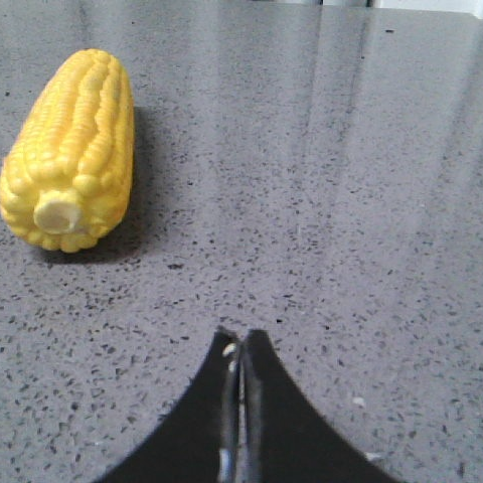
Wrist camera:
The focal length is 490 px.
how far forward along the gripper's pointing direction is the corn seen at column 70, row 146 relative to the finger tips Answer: 8.9 centimetres
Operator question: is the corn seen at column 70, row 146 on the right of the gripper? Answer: No
